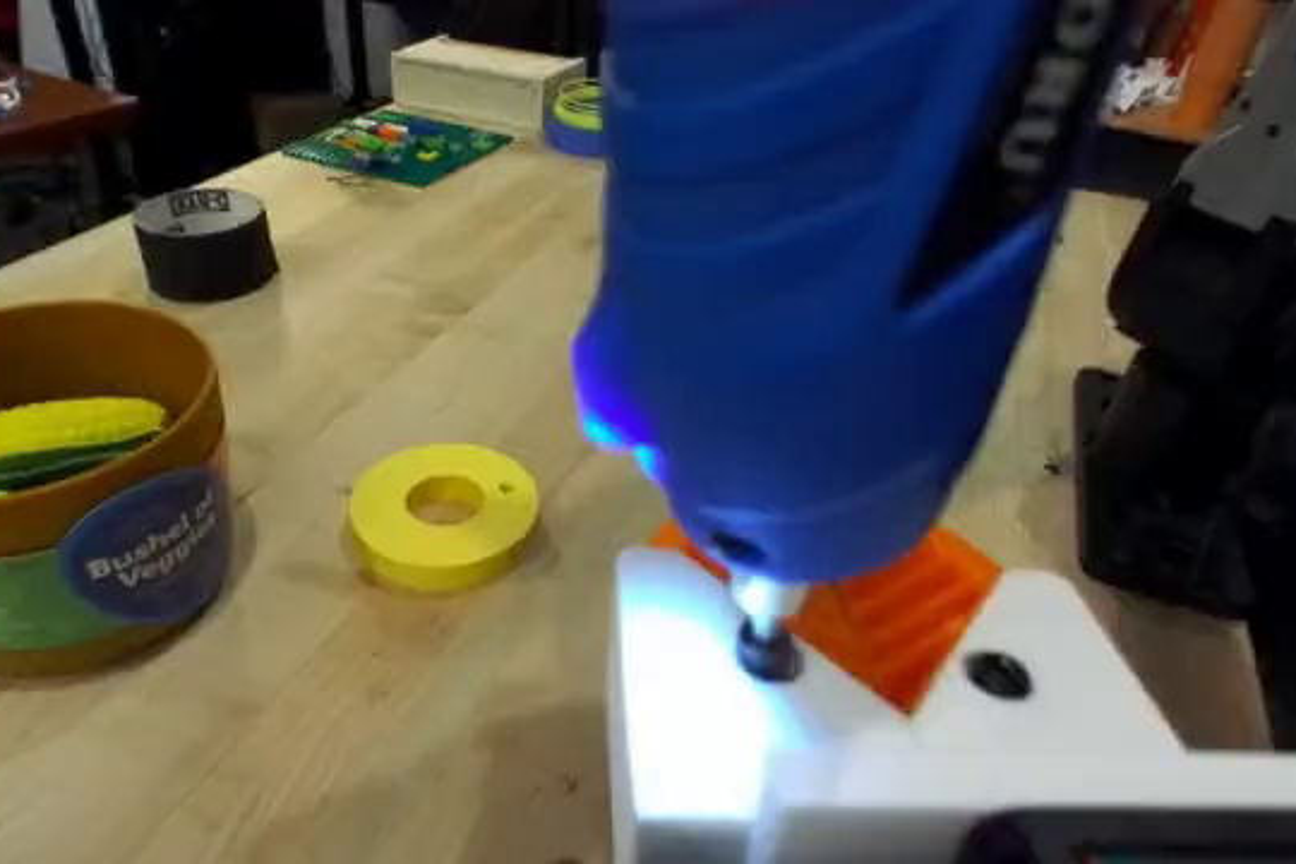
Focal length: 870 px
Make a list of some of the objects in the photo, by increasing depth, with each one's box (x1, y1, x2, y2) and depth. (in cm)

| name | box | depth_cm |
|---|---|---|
| yellow ring | [348, 444, 540, 593] | 38.3 |
| black tape roll | [132, 190, 278, 302] | 56.6 |
| green circuit board | [283, 110, 511, 187] | 83.7 |
| blue tape roll | [545, 108, 607, 158] | 85.7 |
| yellow ring | [552, 79, 602, 132] | 89.4 |

